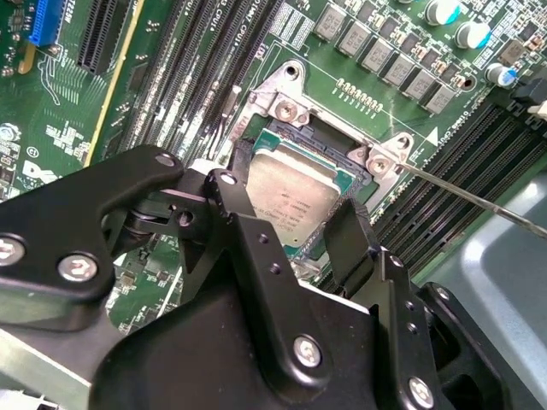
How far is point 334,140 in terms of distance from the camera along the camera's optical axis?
0.475 feet

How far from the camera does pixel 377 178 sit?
151 millimetres

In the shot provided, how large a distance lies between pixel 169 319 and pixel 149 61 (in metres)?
0.100

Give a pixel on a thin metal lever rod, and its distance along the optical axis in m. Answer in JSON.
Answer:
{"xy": [480, 203], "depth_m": 0.104}

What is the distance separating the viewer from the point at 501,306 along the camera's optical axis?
144 mm

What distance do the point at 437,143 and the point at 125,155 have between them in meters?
0.123

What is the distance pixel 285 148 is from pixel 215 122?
0.100 feet

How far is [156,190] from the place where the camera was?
101 millimetres

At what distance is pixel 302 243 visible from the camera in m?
0.164

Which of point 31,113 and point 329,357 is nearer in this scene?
point 329,357

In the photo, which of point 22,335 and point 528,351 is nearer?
point 22,335

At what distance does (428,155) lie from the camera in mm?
148

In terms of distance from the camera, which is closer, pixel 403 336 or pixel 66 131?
pixel 403 336

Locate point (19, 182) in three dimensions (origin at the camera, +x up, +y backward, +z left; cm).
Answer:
(1.0, -15.9, 12.0)

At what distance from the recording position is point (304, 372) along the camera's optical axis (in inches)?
2.33

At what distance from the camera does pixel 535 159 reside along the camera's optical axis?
0.144 m

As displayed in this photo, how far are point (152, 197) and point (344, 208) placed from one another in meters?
0.083

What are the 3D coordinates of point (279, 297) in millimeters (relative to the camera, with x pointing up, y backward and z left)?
(-20, -72, -2)
